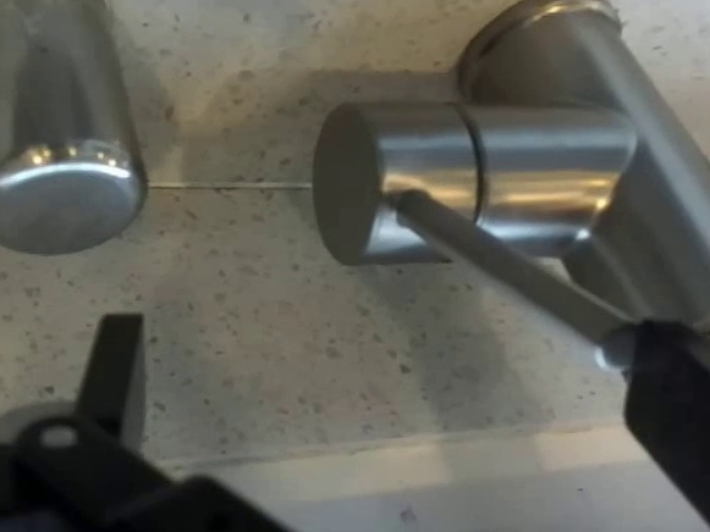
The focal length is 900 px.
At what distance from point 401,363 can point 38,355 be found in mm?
117

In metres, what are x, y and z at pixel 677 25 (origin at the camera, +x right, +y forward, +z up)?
(0.107, 0.323, 0.082)

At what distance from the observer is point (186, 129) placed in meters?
0.289

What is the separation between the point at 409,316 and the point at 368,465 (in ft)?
0.192

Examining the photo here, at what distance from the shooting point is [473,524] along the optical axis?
280 mm

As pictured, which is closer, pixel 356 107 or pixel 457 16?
pixel 356 107

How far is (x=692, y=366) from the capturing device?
14.8cm

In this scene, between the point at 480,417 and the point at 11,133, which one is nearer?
the point at 11,133

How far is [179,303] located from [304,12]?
98 millimetres

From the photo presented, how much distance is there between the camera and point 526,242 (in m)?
0.255

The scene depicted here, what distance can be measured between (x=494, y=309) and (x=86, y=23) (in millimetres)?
179

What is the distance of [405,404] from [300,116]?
0.100 metres

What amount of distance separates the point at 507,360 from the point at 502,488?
0.150ft

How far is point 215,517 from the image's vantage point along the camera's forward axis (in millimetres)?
91

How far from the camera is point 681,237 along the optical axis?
0.827ft

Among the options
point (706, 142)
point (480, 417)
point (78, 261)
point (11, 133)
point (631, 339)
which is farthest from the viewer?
point (706, 142)

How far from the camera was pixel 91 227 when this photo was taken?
21.0 cm

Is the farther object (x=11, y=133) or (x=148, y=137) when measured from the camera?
(x=148, y=137)

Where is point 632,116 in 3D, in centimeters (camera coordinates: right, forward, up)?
(7.8, 27.2, 4.3)

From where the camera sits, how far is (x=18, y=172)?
0.190 m

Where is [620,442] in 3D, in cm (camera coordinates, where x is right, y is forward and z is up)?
(8.6, 31.8, -5.8)

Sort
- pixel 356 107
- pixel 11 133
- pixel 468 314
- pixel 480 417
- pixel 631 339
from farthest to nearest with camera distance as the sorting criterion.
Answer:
pixel 468 314 > pixel 480 417 > pixel 356 107 > pixel 11 133 > pixel 631 339

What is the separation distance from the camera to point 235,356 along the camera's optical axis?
0.912 ft
